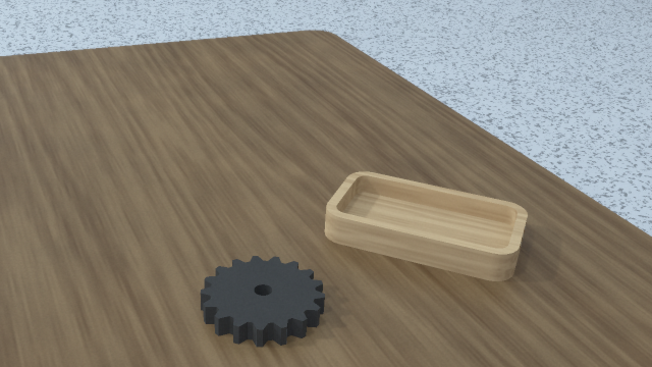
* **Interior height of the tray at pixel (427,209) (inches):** 0.3 inches
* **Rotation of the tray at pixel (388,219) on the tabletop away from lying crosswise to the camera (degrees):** 20°
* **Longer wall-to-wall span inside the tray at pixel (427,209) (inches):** 2.7 inches
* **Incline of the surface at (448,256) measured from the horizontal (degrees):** 90°
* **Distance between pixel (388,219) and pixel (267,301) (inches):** 3.0 inches
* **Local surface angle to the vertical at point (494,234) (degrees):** 90°
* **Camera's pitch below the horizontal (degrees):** 28°
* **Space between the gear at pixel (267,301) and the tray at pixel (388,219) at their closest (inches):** 1.1 inches
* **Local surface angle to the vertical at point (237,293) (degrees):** 90°
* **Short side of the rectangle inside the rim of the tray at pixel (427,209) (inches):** 1.4 inches
